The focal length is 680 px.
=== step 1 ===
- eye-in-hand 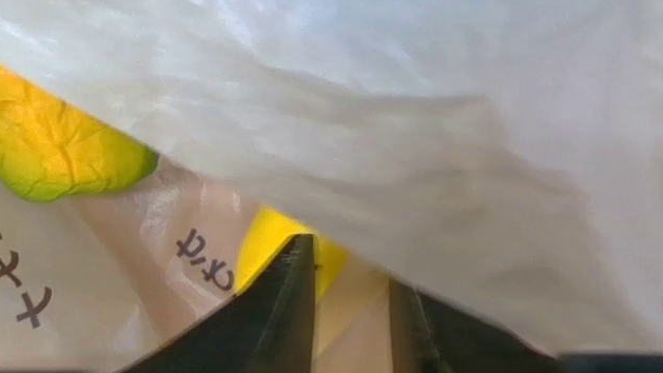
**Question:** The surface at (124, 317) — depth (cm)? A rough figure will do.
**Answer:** 19 cm

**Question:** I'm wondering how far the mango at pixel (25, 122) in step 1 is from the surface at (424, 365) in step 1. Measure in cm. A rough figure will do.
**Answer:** 12 cm

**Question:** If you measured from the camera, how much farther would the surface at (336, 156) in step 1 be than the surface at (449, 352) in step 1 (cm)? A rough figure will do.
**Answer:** 8 cm

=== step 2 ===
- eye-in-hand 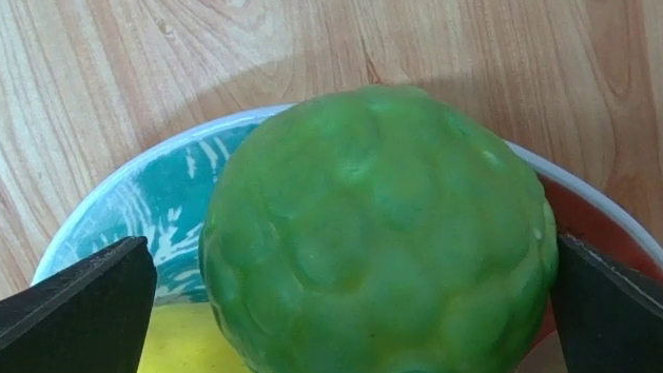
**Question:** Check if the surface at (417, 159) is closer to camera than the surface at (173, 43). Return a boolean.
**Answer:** true

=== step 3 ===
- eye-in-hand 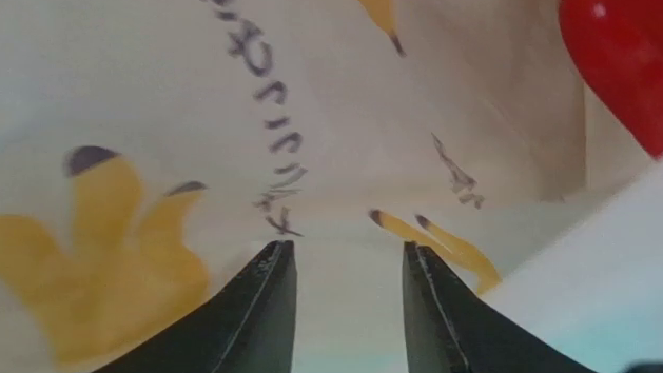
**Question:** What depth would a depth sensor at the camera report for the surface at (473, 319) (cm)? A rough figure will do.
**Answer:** 10 cm

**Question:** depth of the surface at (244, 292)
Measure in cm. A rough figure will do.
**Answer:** 11 cm

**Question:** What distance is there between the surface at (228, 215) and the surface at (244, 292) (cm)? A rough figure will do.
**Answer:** 11 cm

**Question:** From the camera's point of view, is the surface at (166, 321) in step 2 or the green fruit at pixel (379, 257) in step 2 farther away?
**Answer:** the surface at (166, 321) in step 2

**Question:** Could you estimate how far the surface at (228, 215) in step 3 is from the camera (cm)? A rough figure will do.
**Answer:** 22 cm

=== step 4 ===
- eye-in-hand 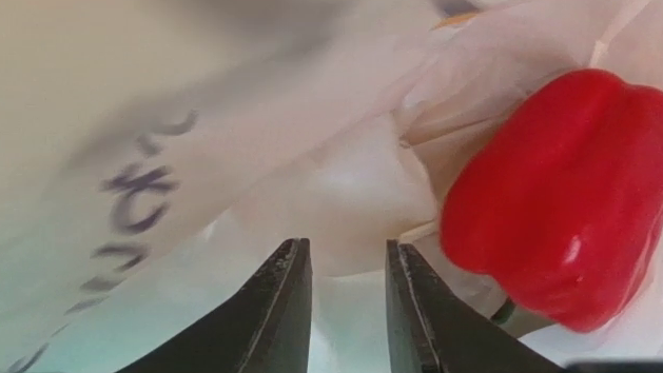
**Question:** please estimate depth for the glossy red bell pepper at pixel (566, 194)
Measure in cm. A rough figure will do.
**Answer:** 24 cm

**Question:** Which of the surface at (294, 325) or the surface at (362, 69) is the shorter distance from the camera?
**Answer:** the surface at (294, 325)

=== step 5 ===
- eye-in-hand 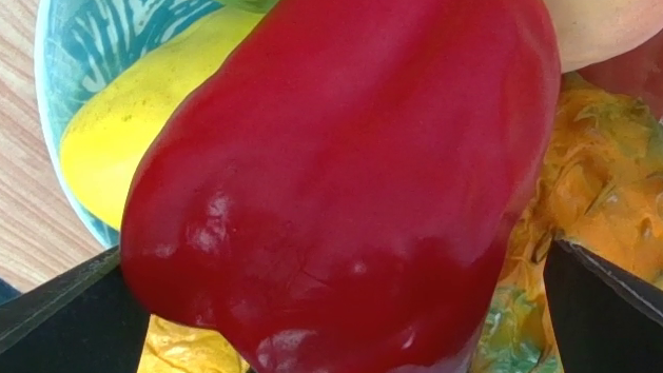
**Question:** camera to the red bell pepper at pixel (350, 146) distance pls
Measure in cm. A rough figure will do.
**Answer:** 11 cm

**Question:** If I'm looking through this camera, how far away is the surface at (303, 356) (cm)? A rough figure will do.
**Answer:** 11 cm

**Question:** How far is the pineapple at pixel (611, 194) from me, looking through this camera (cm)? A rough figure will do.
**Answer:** 17 cm

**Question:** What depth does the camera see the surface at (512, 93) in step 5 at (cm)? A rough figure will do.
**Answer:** 12 cm

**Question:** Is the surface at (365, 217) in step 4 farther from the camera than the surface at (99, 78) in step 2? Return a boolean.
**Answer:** true

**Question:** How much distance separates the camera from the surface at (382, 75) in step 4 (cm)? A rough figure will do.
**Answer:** 24 cm

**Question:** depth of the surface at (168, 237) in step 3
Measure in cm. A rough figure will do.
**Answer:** 22 cm

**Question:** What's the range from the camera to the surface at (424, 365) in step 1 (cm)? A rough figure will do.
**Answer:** 8 cm

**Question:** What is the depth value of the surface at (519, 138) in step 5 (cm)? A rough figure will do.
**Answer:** 13 cm

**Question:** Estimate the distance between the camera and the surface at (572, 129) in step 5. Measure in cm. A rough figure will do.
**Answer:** 18 cm

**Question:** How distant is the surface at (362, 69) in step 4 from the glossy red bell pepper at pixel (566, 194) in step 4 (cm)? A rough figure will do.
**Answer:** 8 cm

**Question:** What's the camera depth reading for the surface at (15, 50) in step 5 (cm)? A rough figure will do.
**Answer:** 23 cm

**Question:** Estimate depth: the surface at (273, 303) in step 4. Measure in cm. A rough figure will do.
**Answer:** 10 cm

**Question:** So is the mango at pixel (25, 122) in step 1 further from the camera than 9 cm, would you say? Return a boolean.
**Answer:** true

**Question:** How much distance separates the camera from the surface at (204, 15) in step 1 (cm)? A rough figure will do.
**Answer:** 16 cm

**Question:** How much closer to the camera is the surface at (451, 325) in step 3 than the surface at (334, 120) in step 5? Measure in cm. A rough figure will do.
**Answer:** 2 cm

